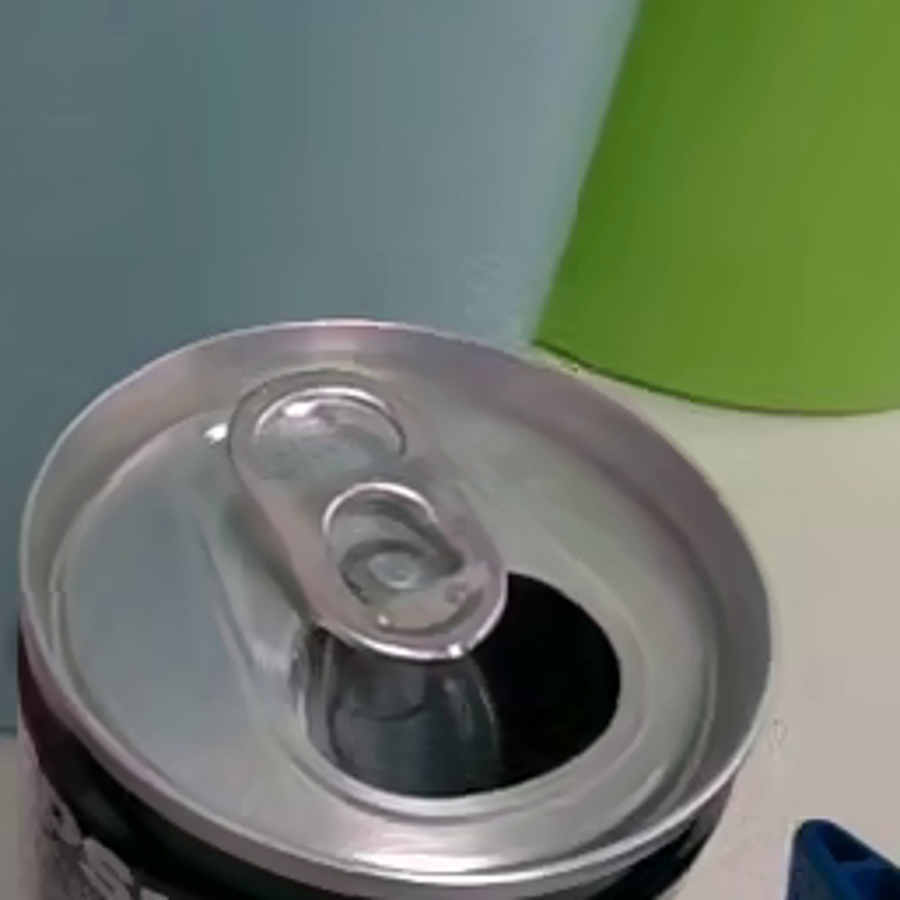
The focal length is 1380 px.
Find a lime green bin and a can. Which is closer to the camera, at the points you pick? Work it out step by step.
Lime green bin: pixel (891, 8), depth ≈ 22.1 cm
Can: pixel (348, 747), depth ≈ 8.7 cm
Compare the depths: 8.7 < 22.1
Closer: can
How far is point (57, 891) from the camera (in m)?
0.096
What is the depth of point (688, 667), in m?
0.095
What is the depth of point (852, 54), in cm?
22.7
